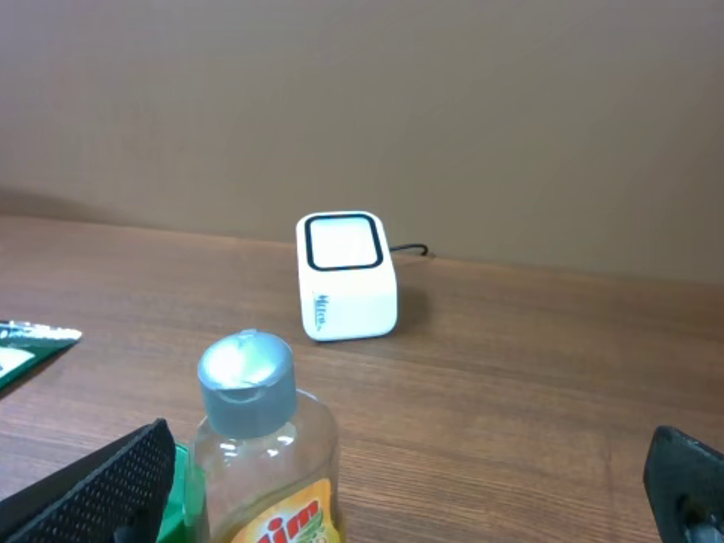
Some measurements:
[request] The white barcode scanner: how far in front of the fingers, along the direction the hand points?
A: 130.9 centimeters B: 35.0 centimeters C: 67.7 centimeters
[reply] B
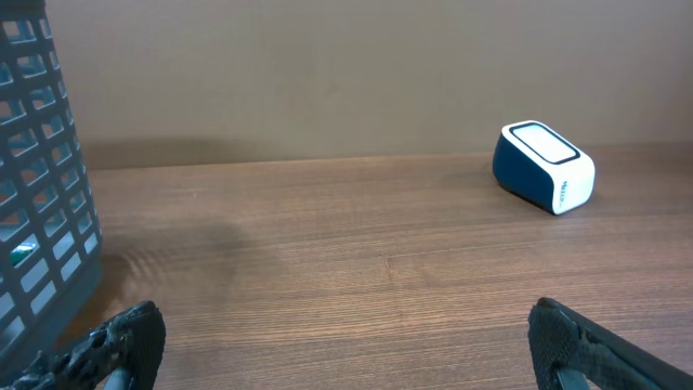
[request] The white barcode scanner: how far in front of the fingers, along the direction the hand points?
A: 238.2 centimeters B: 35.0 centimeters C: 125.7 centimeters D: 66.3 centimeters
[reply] B
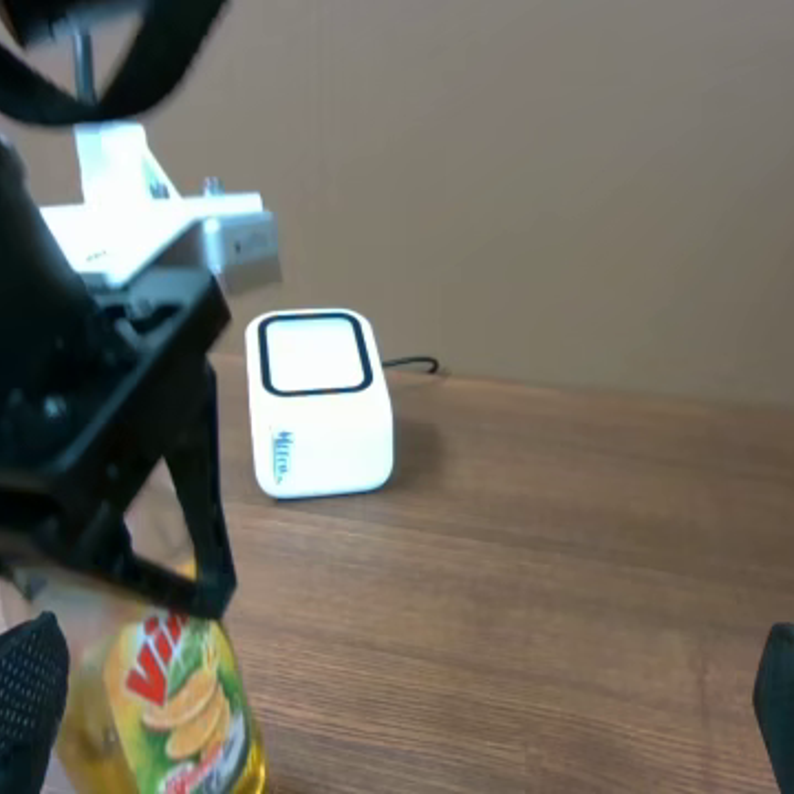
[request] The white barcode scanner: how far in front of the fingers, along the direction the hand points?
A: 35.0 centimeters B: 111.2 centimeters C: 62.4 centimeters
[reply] A
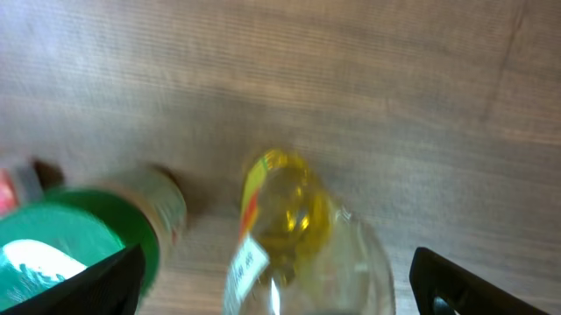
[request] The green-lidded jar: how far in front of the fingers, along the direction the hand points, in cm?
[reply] 2.0 centimeters.
